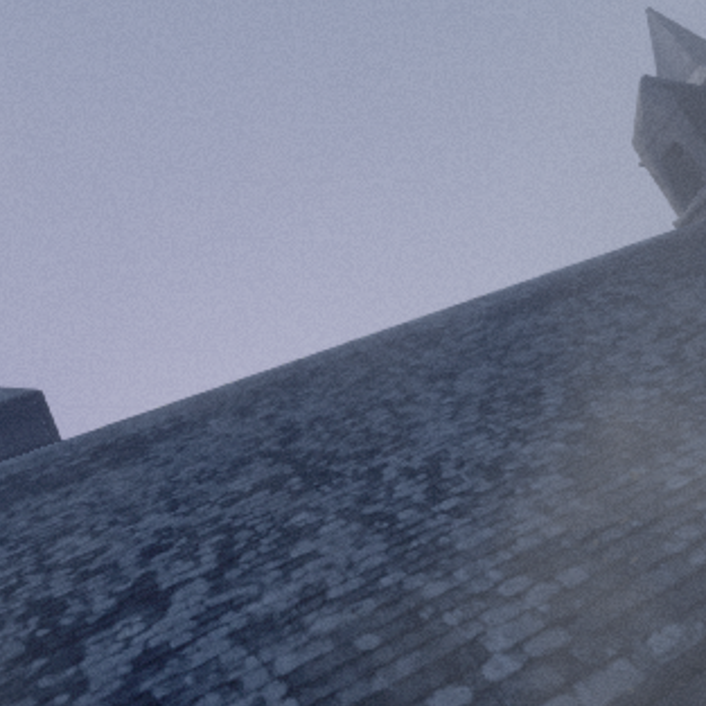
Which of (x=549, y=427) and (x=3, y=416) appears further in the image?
(x=3, y=416)

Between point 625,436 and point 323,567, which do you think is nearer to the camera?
point 323,567

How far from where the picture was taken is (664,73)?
28836 millimetres

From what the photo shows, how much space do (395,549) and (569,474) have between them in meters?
2.27

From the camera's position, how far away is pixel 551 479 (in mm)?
8035

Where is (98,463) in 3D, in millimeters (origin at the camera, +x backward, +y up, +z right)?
(-11257, -1795, -3914)

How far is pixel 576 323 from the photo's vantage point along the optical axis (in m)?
12.6

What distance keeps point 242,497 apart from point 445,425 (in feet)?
9.54

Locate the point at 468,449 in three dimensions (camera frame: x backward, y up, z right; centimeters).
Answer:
(-902, -128, 148)

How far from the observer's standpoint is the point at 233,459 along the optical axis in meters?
10.3

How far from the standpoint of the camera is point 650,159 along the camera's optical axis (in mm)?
18711

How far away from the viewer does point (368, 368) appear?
1268 centimetres

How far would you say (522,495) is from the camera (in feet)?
25.7

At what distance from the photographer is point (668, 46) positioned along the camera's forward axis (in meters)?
28.6

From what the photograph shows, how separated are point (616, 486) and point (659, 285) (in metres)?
7.04

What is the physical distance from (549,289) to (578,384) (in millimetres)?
4876

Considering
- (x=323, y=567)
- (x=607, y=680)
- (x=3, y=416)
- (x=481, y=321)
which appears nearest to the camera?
(x=607, y=680)

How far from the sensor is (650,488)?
7518 millimetres

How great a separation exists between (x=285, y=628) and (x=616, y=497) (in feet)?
12.3

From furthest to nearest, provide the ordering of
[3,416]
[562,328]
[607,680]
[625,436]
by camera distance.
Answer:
[3,416], [562,328], [625,436], [607,680]

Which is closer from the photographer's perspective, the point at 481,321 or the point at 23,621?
the point at 23,621

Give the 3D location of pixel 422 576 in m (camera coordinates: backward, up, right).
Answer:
(-6.83, -2.23, 0.70)

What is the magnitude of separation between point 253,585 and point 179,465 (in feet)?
12.1
